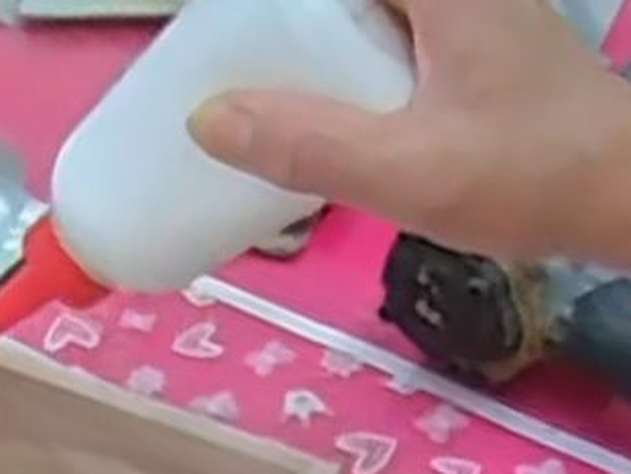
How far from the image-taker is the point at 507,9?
384mm

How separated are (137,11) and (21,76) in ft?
0.231

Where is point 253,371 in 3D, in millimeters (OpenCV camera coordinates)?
(-25, 53, 596)

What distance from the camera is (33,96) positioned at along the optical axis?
0.739m

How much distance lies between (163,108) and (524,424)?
9.72 inches

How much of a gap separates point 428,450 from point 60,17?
0.331 m

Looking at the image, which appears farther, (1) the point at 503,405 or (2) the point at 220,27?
(1) the point at 503,405

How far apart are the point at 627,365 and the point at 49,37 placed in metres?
0.364

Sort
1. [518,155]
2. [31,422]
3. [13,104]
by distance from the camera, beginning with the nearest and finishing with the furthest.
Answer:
1. [518,155]
2. [31,422]
3. [13,104]

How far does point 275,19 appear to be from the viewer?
0.371 metres

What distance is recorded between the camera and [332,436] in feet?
1.865

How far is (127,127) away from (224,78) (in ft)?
0.110

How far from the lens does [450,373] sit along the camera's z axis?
1.913 ft

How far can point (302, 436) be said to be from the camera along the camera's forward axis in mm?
573

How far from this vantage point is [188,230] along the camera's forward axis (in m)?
0.399

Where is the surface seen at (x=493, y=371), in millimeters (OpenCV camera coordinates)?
(67, 51, 572)

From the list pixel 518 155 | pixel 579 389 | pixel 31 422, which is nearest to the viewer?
pixel 518 155

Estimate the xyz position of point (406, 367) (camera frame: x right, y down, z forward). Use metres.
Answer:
(0.036, 0.051, 0.596)

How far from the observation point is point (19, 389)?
0.447 metres

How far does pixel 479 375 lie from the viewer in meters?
0.576

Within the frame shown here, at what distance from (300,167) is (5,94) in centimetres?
40.2

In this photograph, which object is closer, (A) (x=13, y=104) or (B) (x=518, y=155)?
(B) (x=518, y=155)
